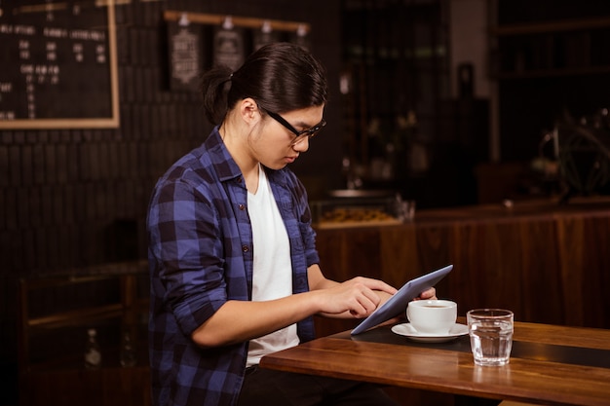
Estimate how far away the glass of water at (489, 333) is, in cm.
191.8
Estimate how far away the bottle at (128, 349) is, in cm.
383.8
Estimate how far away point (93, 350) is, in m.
3.789
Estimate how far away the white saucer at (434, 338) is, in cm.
218.2
